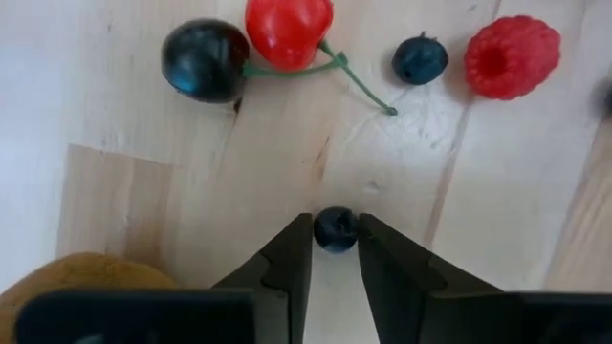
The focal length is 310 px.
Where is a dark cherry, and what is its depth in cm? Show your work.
Location: (204, 60)
Opposite edges: (161, 51), (244, 67)
Size in the image = √((244 − 161)² + (67 − 51)²) = 85 px
Real size ≈ 2.3 cm
Depth = focal length × real size / size in the image = 310 × 2.3 / 85 = 8.4 cm
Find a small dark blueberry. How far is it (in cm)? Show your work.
Location: (334, 227)
Opposite edges: (335, 206), (335, 252)
Size in the image = 252 − 206 = 46 px
Real size ≈ 1.5 cm
Depth = focal length × real size / size in the image = 310 × 1.5 / 46 = 10.1 cm
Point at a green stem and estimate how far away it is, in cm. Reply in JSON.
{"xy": [356, 78], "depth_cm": 10.2}
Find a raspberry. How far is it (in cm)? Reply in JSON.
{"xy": [512, 56], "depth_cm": 8.3}
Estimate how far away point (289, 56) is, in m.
0.086
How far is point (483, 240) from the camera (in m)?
0.109
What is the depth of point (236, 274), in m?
0.064
